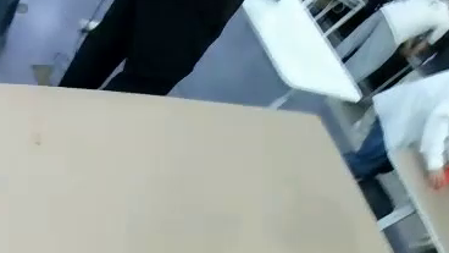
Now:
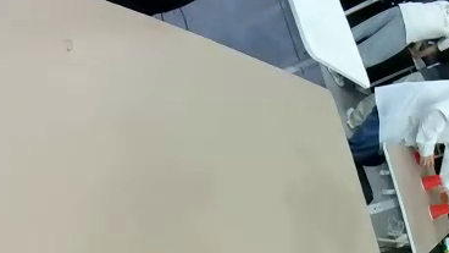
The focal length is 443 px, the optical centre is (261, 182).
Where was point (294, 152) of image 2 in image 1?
[287, 186]
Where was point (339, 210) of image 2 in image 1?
[346, 231]
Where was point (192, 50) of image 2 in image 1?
[163, 115]
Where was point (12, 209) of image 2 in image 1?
out of view
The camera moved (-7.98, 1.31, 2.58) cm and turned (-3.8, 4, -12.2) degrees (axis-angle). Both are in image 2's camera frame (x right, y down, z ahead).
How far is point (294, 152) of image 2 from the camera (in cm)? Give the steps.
Match in image 1: (287, 186)
Lens distortion: small
Without the rotation = (287, 186) rotated by (3.8, -4, 12.2) degrees = (258, 159)
Shift in x = 258 − 294 = -36 px
Pixels from centre = 258 − 261 = -3 px
Depth = (focal length × move right − pixels from centre × move ahead) ÷ shift = (443 × (-7.98) − (-3) × 2.58) ÷ (-36) = (-3535.14 − (-7.74)) ÷ (-36) = -3527.4 ÷ (-36) = 98.0 cm
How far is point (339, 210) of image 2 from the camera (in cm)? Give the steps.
Match in image 1: (346, 231)
Lens distortion: small
Without the rotation = (346, 231) rotated by (3.8, -4, 12.2) degrees = (305, 215)
Shift in x = 305 − 339 = -34 px
Pixels from centre = 305 − 261 = 44 px
Depth = (focal length × move right − pixels from centre × move ahead) ÷ shift = (443 × (-7.98) − 44 × 2.58) ÷ (-34) = (-3535.14 − 113.52) ÷ (-34) = -3648.66 ÷ (-34) = 107.3 cm
